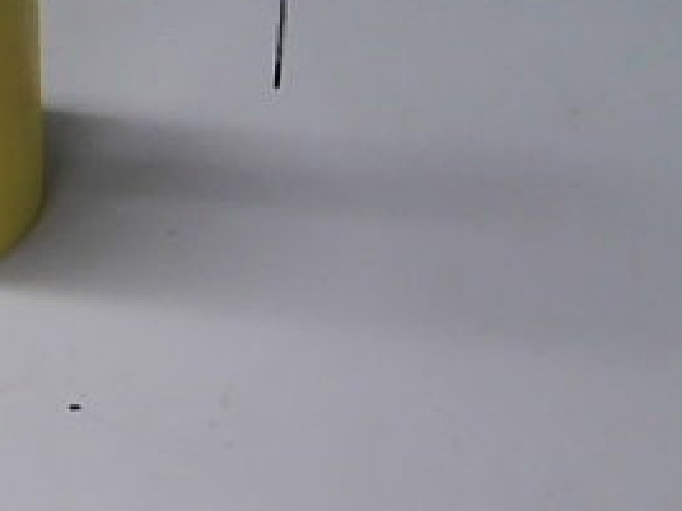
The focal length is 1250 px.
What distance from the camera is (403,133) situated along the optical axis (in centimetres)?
40.6

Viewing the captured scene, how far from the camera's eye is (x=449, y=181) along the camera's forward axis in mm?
400

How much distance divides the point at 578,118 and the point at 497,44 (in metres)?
0.037

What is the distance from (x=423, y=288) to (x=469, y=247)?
0.069 feet

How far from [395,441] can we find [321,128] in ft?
0.349

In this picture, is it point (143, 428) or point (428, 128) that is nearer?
point (143, 428)

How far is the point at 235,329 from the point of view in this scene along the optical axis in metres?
0.360

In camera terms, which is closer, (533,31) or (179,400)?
(179,400)

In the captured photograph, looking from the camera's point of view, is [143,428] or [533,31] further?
[533,31]

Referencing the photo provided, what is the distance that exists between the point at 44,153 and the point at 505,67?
0.157m

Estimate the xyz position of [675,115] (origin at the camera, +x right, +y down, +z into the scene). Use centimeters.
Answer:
(10.5, -4.4, 42.8)

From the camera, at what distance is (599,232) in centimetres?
40.0

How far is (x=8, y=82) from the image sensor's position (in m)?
0.296

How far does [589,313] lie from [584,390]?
25mm

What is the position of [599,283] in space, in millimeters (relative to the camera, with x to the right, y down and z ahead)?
(76, 9, 390)

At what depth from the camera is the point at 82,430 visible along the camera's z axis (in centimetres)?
33.5

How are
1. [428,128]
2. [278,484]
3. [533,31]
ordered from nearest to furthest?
1. [278,484]
2. [428,128]
3. [533,31]

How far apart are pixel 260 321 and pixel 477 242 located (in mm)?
73

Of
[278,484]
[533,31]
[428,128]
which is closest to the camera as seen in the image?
[278,484]

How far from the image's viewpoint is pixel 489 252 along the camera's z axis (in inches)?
15.32

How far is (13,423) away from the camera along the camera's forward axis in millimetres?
332

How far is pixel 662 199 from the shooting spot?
41.0 centimetres

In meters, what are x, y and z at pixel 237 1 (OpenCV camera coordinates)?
(-0.034, -0.084, 0.421)
